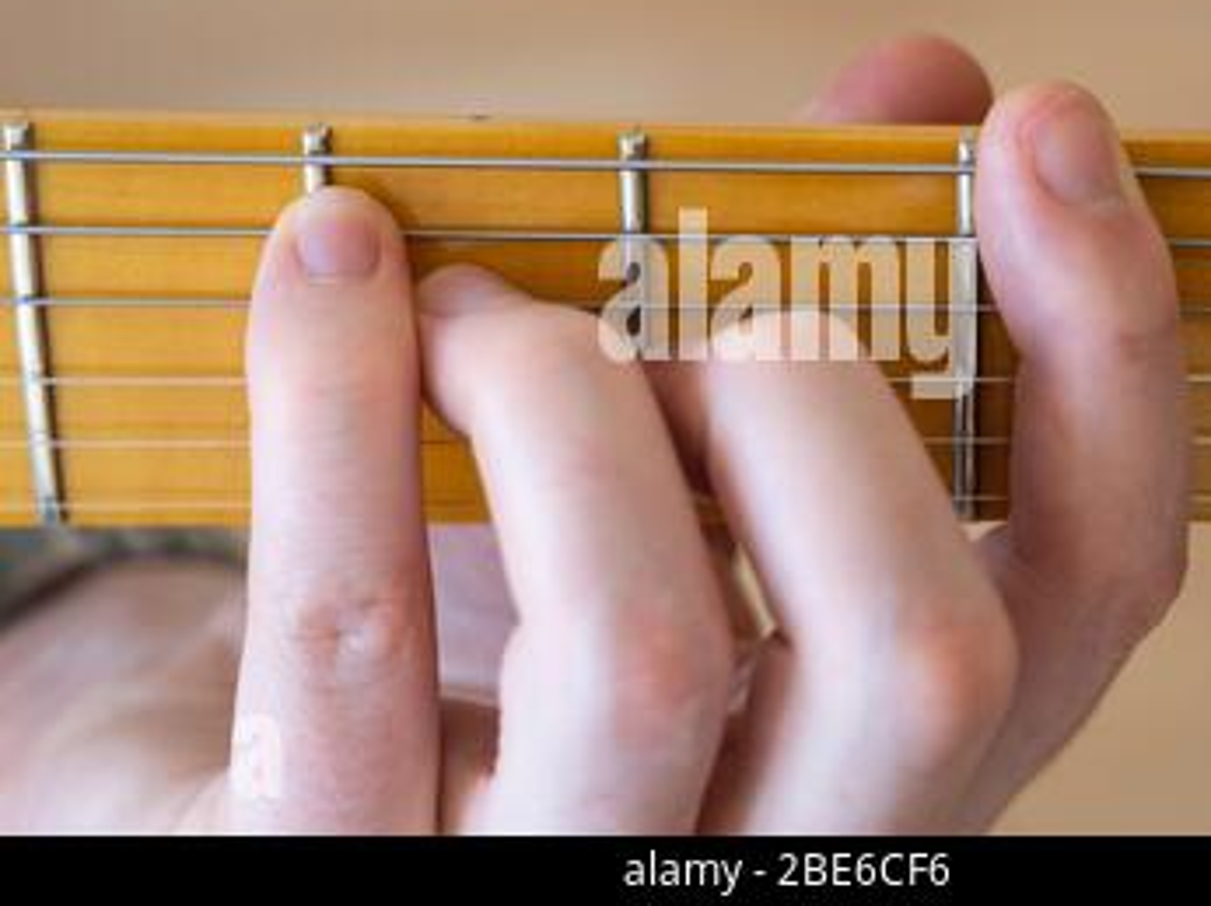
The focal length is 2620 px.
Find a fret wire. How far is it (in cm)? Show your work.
Position in the image: (964, 337)
Edges: (964, 138), (964, 519)
Span in the image = 519 - 138 = 381 px
Actual span ≈ 4.3 cm
Distance = focal length * actual span / span in the image = 2620 * 4.3 / 381 = 29.6 cm
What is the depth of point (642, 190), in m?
0.293
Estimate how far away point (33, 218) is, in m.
0.296
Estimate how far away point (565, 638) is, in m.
0.262
